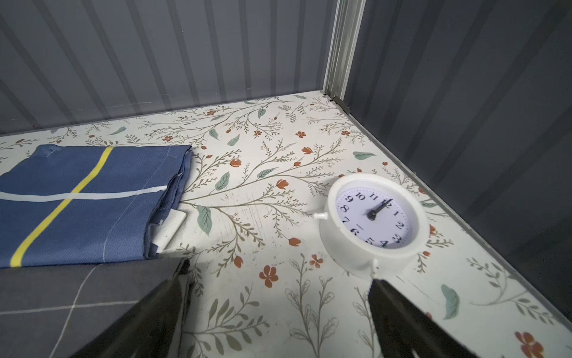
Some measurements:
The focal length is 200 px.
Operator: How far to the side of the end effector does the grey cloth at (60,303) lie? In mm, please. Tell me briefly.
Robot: 153 mm left or so.
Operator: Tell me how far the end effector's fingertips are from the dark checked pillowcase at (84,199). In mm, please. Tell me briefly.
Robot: Around 231 mm, I'd say.
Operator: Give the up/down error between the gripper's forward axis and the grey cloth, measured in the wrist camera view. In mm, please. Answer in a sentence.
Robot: Jog 50 mm down.
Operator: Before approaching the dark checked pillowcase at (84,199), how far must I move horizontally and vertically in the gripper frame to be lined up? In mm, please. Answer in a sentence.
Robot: Shift 202 mm left and 25 mm down.
